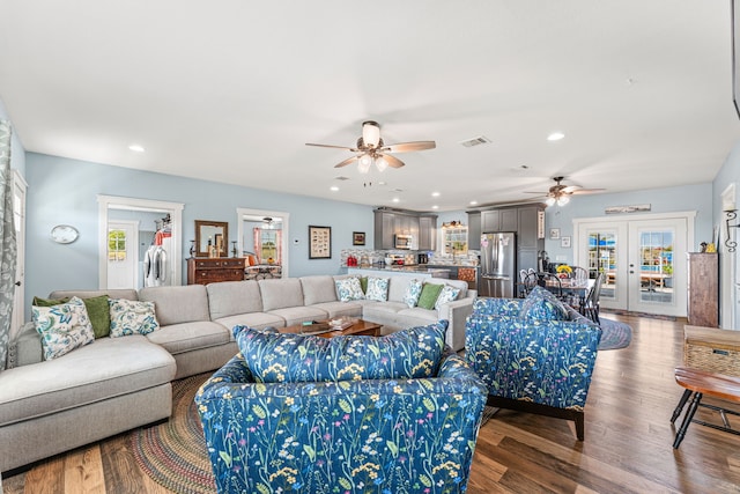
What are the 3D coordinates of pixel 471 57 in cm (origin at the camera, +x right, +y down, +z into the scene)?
(64, -121, 202)

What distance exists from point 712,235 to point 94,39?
8671mm

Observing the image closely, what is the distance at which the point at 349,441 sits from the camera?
1182mm

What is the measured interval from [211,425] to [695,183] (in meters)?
8.21

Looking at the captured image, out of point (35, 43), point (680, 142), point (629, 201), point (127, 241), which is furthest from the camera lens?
point (127, 241)

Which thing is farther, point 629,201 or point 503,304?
point 629,201

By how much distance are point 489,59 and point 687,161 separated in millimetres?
4210

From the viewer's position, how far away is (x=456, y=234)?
9.95m

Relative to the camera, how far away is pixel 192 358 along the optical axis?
3.18 m

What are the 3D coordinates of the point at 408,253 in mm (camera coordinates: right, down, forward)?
(1215, 218, 9953)

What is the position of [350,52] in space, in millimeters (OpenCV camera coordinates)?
(-120, -1218, 1989)

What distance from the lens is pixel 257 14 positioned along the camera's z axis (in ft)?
5.52

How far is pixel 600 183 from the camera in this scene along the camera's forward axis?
5.72 metres

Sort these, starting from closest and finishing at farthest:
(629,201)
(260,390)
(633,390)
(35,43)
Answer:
(260,390), (35,43), (633,390), (629,201)

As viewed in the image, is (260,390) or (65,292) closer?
(260,390)

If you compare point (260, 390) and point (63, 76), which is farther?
point (63, 76)

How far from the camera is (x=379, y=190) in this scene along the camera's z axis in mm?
6570

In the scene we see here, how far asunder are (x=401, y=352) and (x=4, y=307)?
8.91 ft

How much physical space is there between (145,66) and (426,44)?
1880 mm

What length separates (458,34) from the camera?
1.81m

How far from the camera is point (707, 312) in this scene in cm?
471

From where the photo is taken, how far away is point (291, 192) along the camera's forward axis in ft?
22.6

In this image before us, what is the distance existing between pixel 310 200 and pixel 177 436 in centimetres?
565
